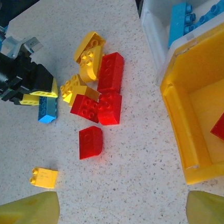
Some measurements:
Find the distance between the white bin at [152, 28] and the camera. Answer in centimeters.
26.7cm
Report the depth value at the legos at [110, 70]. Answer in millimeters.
323mm
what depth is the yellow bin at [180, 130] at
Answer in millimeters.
214mm
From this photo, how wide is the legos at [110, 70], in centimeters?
3.7cm
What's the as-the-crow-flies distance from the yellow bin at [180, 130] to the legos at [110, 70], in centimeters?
16.4cm
